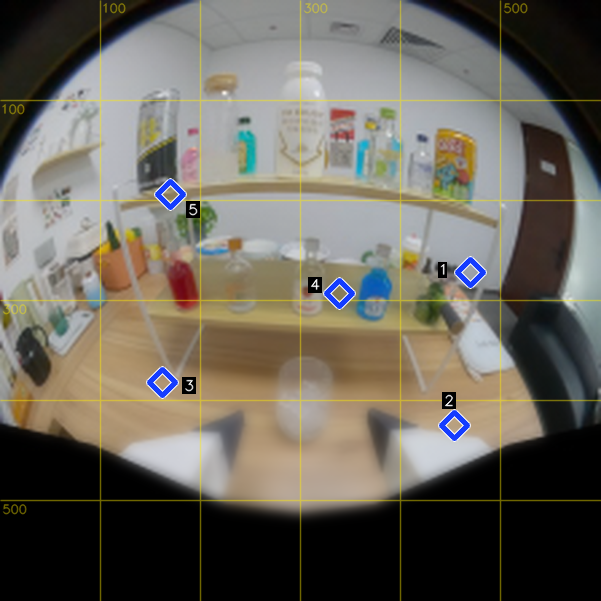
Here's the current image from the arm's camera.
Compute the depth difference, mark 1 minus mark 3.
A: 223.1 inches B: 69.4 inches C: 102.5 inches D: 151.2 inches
B: 69.4 inches

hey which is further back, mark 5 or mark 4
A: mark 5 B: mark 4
B: mark 4

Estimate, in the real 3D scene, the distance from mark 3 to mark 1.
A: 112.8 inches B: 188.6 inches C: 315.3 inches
A: 112.8 inches

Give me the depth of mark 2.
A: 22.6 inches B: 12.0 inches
B: 12.0 inches

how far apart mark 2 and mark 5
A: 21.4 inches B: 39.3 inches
A: 21.4 inches

